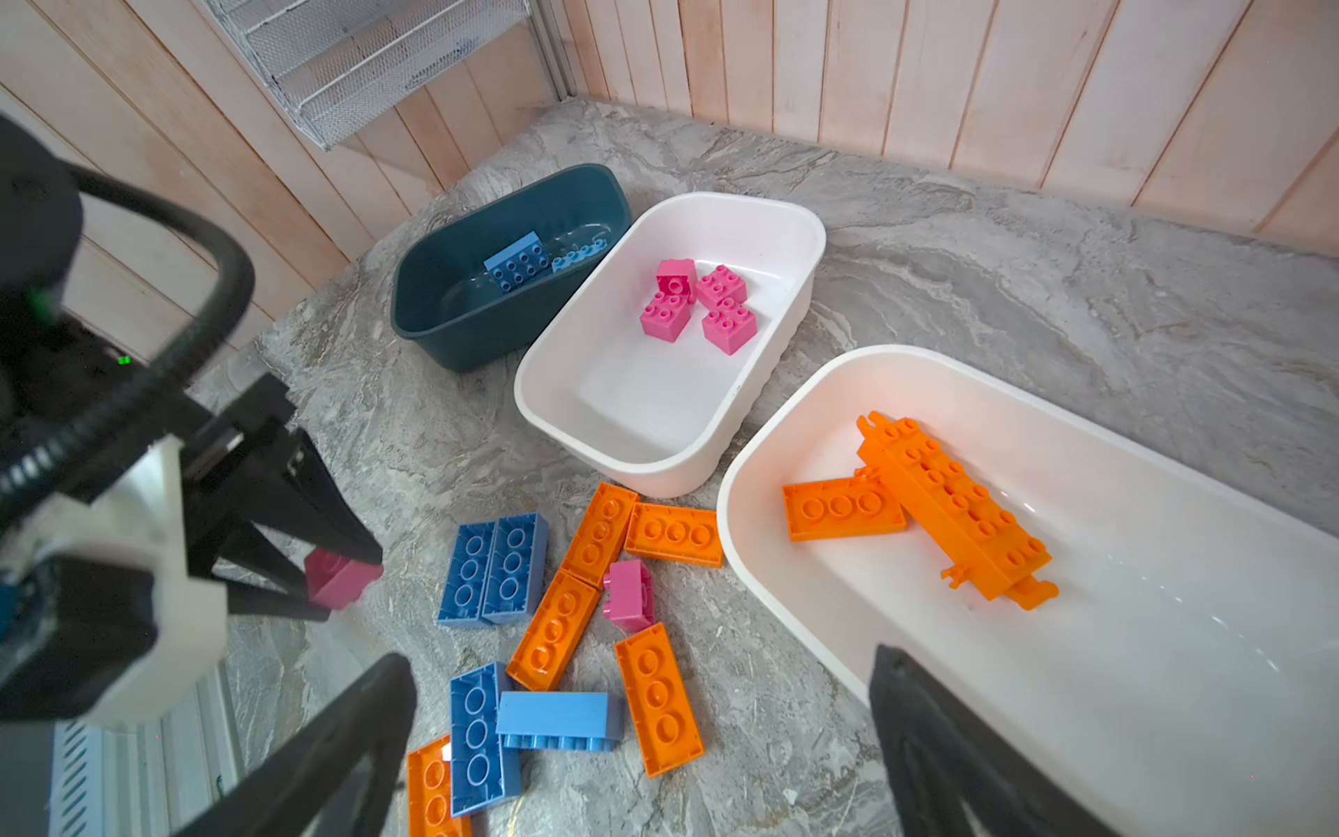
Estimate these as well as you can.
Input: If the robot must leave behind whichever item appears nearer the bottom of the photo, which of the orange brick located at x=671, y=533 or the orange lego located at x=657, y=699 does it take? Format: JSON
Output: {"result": "the orange brick"}
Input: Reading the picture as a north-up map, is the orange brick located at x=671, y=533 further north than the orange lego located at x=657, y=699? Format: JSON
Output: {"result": "yes"}
